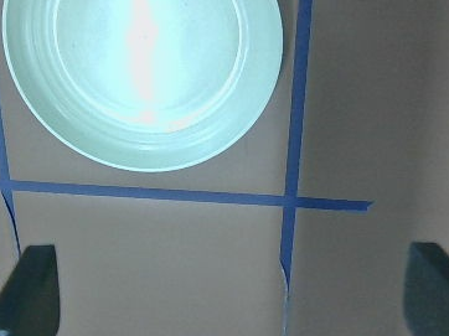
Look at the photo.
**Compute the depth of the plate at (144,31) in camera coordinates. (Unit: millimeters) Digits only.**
417

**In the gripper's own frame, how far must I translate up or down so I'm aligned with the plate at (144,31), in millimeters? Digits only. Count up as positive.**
46

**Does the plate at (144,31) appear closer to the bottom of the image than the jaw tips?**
no

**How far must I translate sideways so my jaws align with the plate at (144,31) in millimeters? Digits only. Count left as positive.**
49

